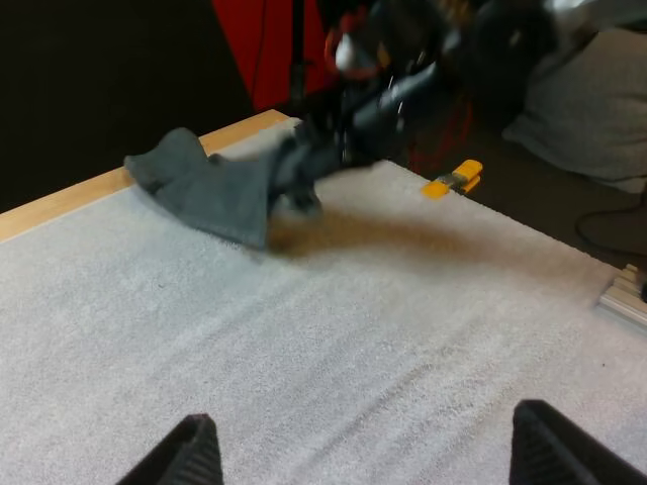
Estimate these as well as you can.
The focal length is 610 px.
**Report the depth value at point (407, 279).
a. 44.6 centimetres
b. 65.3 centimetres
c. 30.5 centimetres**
b.

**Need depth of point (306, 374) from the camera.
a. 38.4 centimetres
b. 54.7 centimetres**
b.

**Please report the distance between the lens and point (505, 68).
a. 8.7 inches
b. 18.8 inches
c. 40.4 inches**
b.

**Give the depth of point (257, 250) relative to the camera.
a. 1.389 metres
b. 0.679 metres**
b.

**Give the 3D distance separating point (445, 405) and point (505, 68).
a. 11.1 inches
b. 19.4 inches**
a.

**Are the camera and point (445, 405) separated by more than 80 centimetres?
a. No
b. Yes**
a.

